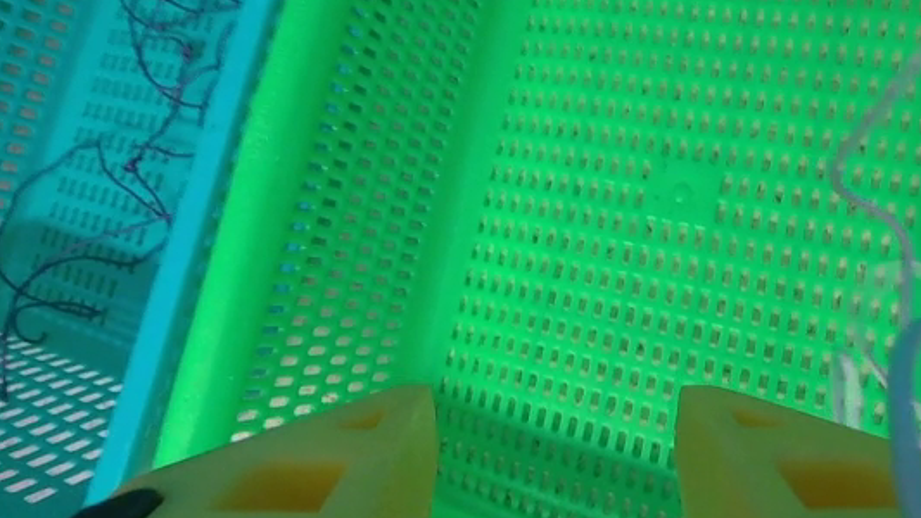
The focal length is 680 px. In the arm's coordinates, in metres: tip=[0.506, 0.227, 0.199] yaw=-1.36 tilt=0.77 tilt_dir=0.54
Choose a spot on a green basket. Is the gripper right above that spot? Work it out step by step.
Green basket: pixel (508, 92)
Spot straight below the gripper: (691, 371)
Gap right in the picture ≈ -0.074 m
Gap up in the picture ≈ 0.120 m
Picture right, in the arm's axes = (cos(yaw), sin(yaw)) = (cos(-1.36), sin(-1.36)) = (0.209, -0.978)
Picture up, in the arm's axes = (-sin(yaw), cos(yaw)) = (0.978, 0.209)
Move = gap right × picture right + gap up × picture up = -0.074 × (0.209, -0.978) + 0.120 × (0.978, 0.209) = (0.102, 0.097) m
Target = tip + move = (0.506, 0.227) + (0.102, 0.097) = (0.608, 0.324) m
Distance to move = √(0.102² + 0.097²) = 0.141 m
Lined up (within 0.02 m)? 0.141 ≥ 0.02, so no
